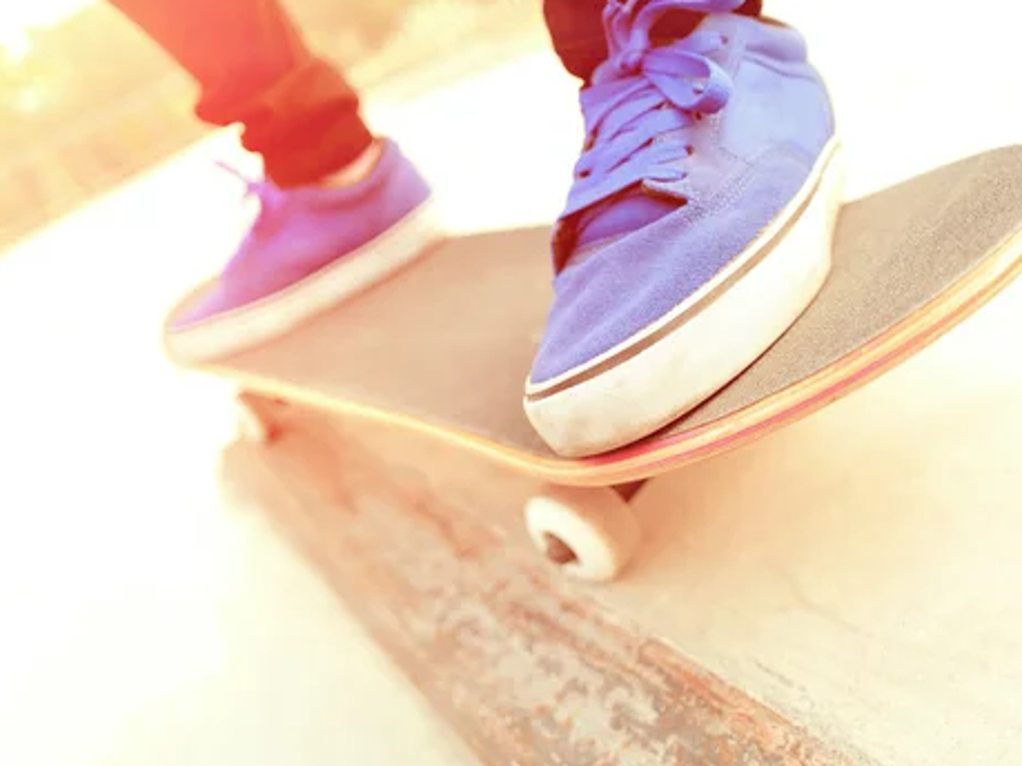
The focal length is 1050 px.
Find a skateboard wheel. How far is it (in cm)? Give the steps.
Pixel: (584, 531)
Opposite edges: (526, 508), (635, 551)
Apparent span = sqrt((635 - 526)^2 + (551 - 508)^2) = 117 px
Real span ≈ 5.7 cm
Distance = focal length * real span / apparent span = 1050 * 5.7 / 117 = 51.2 cm
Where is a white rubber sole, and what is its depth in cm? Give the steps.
Pixel: (700, 335)
Opposite edges: (555, 450), (842, 201)
Apparent span = sqrt((842 - 555)^2 + (450 - 201)^2) = 380 px
Real span ≈ 15.8 cm
Distance = focal length * real span / apparent span = 1050 * 15.8 / 380 = 43.7 cm
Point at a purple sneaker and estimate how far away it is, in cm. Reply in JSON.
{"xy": [682, 214], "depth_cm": 44.6}
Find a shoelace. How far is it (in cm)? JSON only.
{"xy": [651, 85], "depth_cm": 50.1}
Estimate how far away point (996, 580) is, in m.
0.426
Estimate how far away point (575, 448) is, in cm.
44.5
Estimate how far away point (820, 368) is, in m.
0.402
